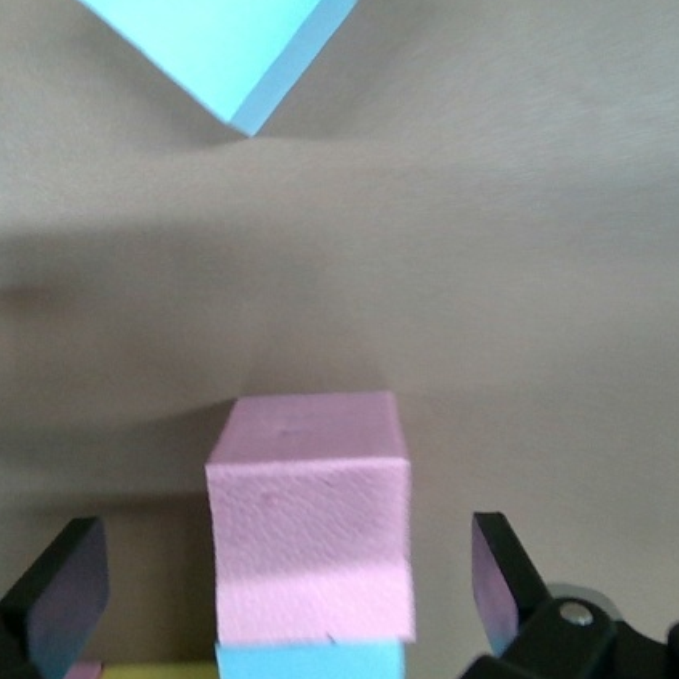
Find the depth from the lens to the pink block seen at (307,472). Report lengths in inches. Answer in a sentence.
The pink block seen at (307,472) sits 6.9 in from the camera.
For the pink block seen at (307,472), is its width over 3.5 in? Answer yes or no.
No.
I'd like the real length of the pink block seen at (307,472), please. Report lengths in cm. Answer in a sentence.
The true length of the pink block seen at (307,472), not its pixel size, is 8.1 cm.
